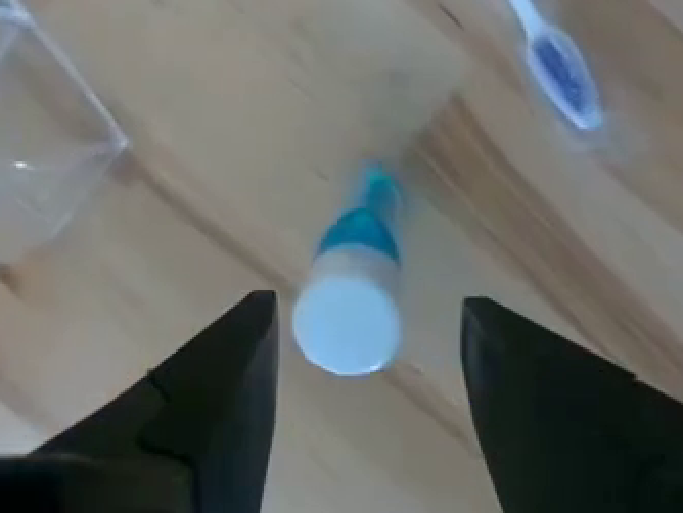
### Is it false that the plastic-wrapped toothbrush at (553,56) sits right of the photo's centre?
No.

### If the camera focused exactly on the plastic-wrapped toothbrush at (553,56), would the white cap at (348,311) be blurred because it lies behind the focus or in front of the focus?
In front of the focus.

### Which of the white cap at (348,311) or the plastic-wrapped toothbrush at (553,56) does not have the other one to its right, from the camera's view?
The plastic-wrapped toothbrush.

